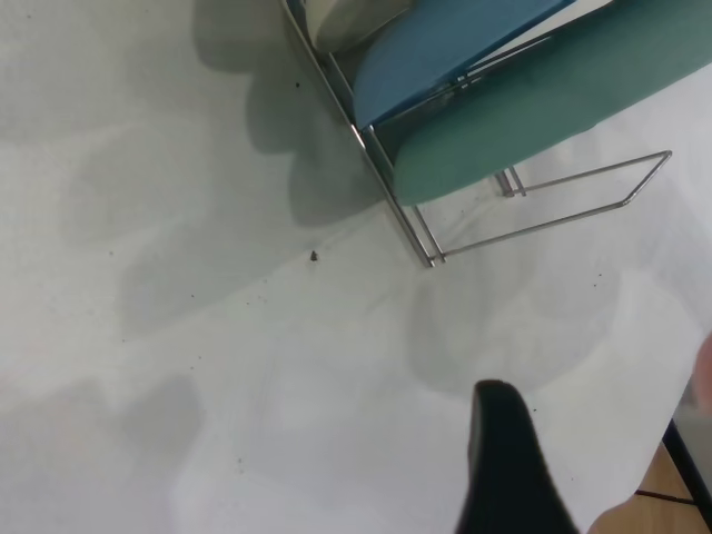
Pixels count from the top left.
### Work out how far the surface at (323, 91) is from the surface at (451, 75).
approx 113 millimetres

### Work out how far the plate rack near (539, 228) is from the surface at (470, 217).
approx 63 millimetres

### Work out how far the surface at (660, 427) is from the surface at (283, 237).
approx 332 millimetres

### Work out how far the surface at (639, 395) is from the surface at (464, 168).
approx 307 millimetres

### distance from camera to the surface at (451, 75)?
The depth is 223 millimetres.

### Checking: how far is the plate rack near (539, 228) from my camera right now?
Estimated at 417 millimetres.

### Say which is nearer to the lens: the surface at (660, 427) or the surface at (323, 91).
The nearer one is the surface at (323, 91).

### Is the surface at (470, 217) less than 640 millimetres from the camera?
yes

